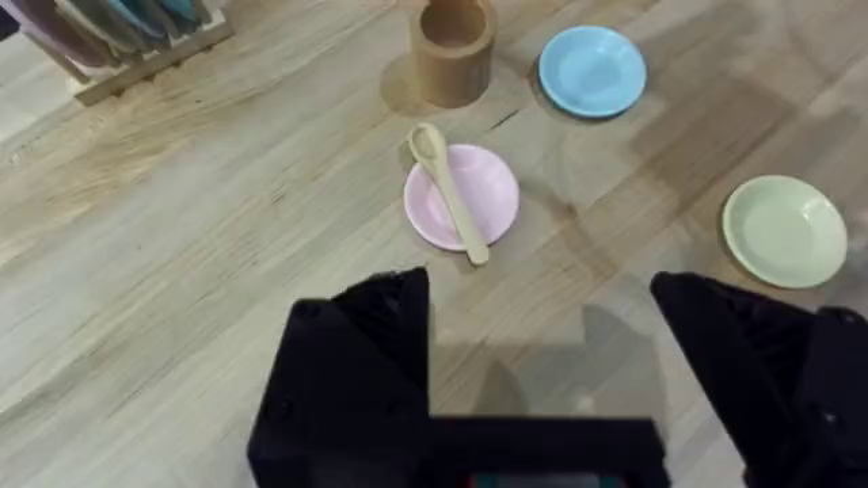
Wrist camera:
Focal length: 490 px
the blue plate at [592, 63] physical width: 8 centimetres
viewer distance to the blue plate at [592, 63]: 38 centimetres
